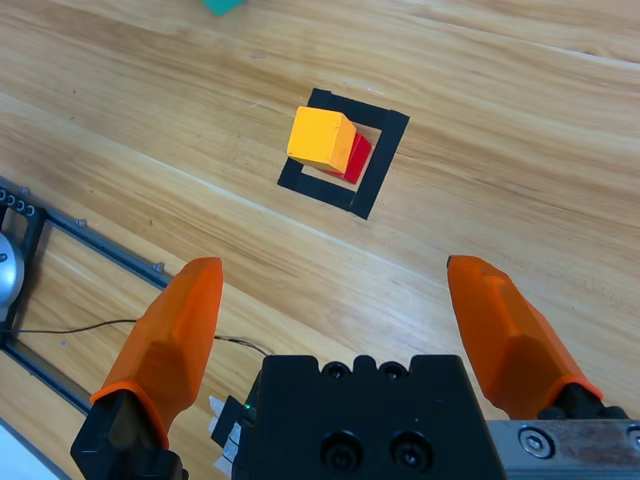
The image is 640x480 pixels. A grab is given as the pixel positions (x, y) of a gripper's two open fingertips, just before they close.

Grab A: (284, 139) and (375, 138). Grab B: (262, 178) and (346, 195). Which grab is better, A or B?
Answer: A

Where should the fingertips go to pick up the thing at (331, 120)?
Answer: [[283, 145], [372, 141]]

